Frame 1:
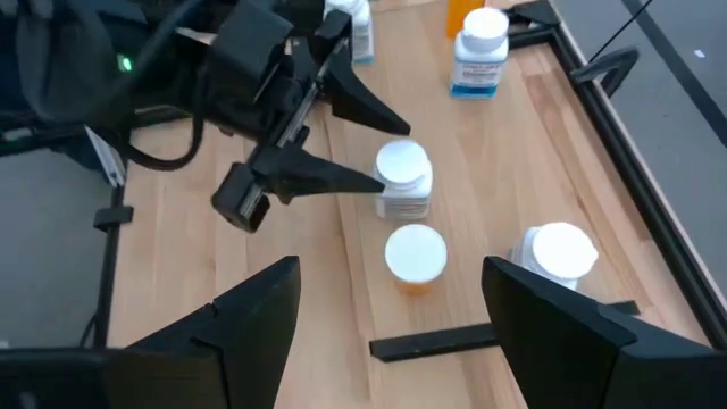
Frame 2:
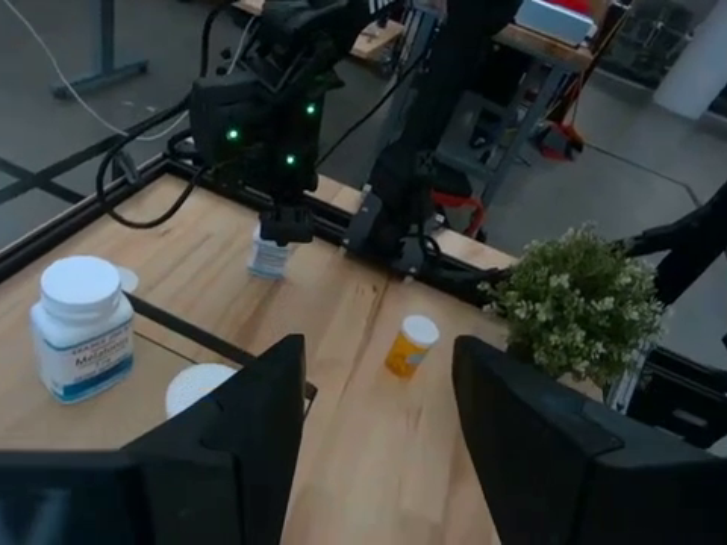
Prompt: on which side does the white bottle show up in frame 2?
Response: Left

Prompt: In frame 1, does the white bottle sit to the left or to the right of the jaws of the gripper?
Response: Right

